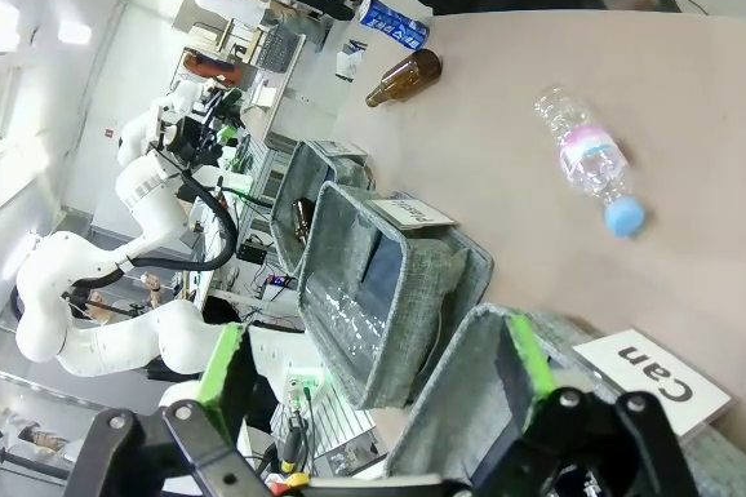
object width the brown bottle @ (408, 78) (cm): 5.8
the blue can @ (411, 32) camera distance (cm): 80.2
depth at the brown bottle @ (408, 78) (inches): 29.4
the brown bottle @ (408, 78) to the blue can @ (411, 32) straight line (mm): 114
